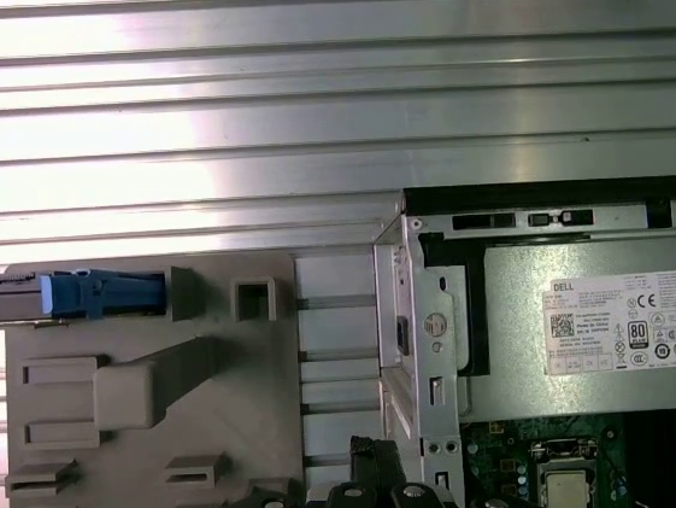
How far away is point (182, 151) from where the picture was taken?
0.372 m

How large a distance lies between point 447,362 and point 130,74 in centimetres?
33.2

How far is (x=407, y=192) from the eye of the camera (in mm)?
196

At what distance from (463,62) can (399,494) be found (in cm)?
34.9

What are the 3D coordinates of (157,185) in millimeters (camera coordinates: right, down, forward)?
(-139, -53, 370)

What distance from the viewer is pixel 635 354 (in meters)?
0.205

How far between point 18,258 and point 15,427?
0.414ft

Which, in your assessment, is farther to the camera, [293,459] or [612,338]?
[293,459]

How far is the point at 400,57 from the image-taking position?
0.377 metres

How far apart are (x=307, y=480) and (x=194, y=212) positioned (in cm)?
22.1

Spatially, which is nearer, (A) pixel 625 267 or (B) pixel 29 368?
(A) pixel 625 267

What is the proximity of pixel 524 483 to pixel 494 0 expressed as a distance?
0.368 meters

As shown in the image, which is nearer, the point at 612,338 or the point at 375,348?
the point at 612,338

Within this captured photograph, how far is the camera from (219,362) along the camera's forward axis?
0.355m

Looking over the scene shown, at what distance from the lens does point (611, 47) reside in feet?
1.240

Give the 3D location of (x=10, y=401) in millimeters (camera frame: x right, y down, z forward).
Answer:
(-244, 109, 351)

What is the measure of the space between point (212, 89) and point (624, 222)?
303 millimetres

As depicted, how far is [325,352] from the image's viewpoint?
361 mm

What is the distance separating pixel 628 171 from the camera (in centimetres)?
37.1

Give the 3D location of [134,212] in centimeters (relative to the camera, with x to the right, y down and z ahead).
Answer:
(-15.6, -3.1, 36.9)

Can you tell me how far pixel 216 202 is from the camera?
369mm
